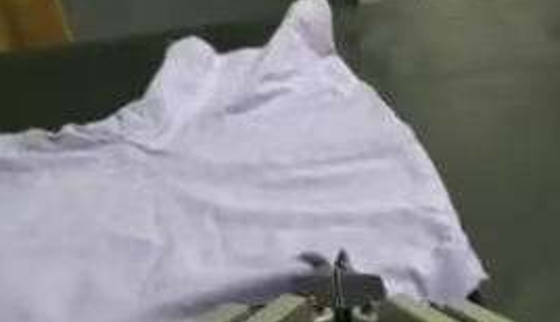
In camera coordinates, the spot at (199,285) has a depth of 12 in.
The spot at (316,208) appears at a camera distance of 14 in.
The spot at (523,178) and the spot at (199,285) sit about 6 in from each other.
